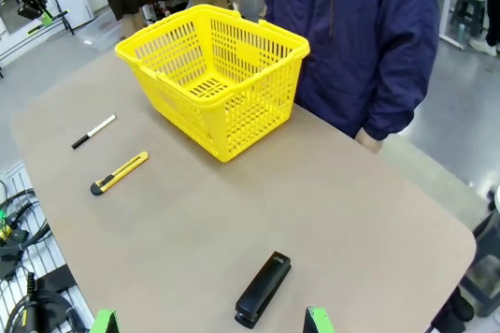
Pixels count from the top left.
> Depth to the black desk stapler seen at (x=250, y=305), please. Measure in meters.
0.456 m.
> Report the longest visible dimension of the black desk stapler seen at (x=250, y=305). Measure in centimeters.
12.0 cm.
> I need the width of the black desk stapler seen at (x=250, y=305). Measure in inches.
1.4 in.
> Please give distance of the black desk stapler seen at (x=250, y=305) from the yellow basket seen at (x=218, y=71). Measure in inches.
24.0 in.
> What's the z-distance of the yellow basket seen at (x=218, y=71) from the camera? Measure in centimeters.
82.2 cm.
